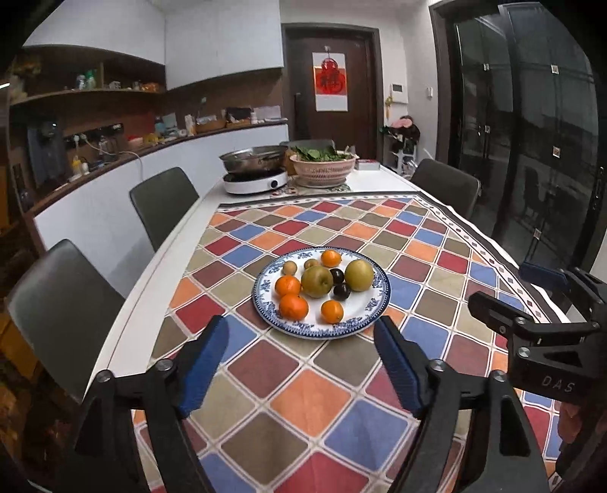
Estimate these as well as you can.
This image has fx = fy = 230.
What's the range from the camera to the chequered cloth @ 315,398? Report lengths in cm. about 22.5 cm
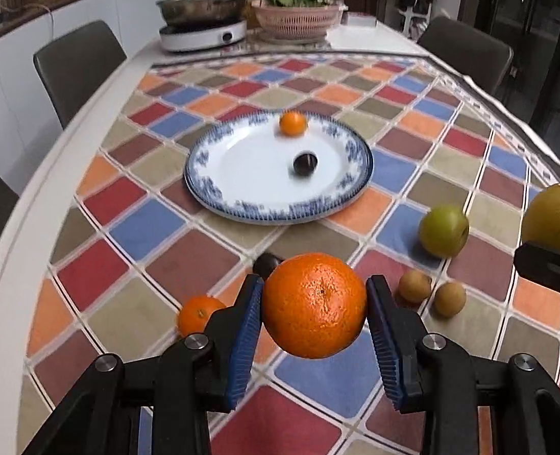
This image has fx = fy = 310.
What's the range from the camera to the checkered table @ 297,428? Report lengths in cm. about 18.0 cm
